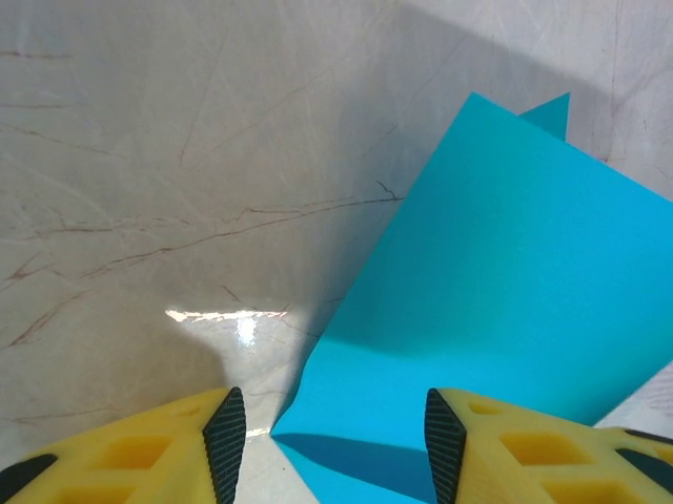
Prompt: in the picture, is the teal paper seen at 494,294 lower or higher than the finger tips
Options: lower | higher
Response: higher

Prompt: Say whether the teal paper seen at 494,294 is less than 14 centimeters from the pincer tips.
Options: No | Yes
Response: Yes

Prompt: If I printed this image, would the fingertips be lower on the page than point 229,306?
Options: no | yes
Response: yes

